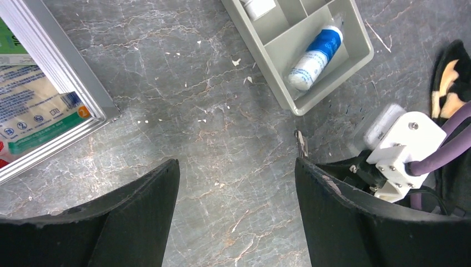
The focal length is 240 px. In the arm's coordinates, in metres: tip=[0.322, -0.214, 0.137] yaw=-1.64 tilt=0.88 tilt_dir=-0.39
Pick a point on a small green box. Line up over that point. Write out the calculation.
Small green box: pixel (15, 55)
Where the gripper would land: (195, 144)
Error right in the image: about -0.136 m
Error up in the image: about 0.073 m
Image right, in the arm's axes = (cos(yaw), sin(yaw)) = (cos(-1.64), sin(-1.64)) = (-0.069, -0.998)
Image up, in the arm's axes = (-sin(yaw), cos(yaw)) = (0.998, -0.069)
Move = error right * image right + error up * image up = -0.136 * (-0.069, -0.998) + 0.073 * (0.998, -0.069) = (0.082, 0.131) m
Target = tip + move = (0.322, -0.214) + (0.082, 0.131) = (0.404, -0.083) m
Distance to move = sqrt(0.082^2 + 0.131^2) = 0.155 m
Lined up already (within 0.02 m)? 0.155 >= 0.02, so no
